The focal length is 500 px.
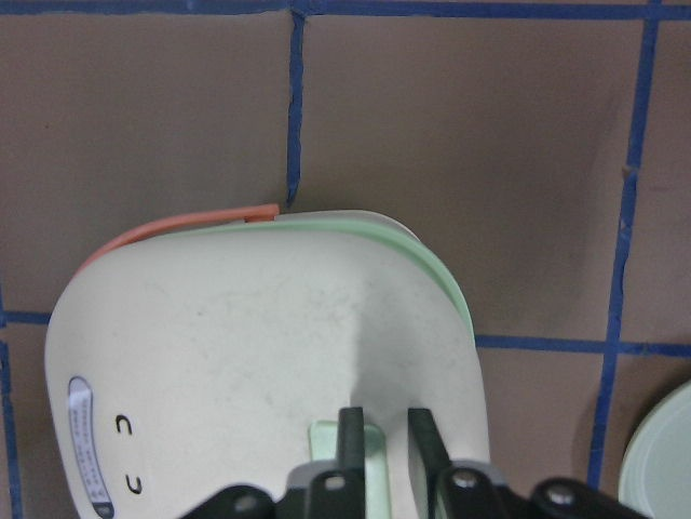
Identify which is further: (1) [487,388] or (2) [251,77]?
(1) [487,388]

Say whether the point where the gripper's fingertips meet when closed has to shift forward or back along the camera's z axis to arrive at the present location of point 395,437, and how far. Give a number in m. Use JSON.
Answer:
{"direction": "forward", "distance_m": 0.025}

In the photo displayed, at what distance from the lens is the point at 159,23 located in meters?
0.36

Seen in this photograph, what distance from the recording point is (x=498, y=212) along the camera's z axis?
368mm

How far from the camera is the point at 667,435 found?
14.58 inches

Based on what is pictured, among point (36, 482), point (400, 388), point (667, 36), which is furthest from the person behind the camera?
point (36, 482)

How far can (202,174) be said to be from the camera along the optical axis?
0.38 meters

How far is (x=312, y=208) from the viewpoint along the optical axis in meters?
0.38

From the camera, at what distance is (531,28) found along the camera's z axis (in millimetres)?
347

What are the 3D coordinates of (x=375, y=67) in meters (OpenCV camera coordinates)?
(0.017, -0.135, 0.358)

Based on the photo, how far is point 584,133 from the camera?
35.5 cm

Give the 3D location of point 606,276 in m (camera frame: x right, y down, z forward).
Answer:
(0.188, 0.015, 0.369)

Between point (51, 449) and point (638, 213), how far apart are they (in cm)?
50.7

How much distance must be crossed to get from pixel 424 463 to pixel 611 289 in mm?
296

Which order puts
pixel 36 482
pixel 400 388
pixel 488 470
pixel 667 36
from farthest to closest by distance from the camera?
pixel 36 482 → pixel 667 36 → pixel 400 388 → pixel 488 470

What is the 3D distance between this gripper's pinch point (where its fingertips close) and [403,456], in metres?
0.03

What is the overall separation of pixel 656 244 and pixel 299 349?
30.0cm

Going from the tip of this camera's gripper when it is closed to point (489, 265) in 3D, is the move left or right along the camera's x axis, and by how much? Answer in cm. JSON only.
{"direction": "right", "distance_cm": 9.2}

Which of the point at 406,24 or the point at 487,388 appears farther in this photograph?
the point at 487,388

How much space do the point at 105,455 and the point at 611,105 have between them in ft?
1.23

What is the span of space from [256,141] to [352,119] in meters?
0.07

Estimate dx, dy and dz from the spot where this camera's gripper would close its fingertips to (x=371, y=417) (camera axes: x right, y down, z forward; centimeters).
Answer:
(-0.3, 0.1, 2.8)

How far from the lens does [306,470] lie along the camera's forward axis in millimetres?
125

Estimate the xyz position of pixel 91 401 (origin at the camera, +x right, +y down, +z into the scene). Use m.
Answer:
(-0.114, 0.063, 0.217)

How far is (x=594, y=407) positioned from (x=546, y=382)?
0.138 feet

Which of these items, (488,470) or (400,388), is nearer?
(488,470)

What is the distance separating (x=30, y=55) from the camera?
375mm
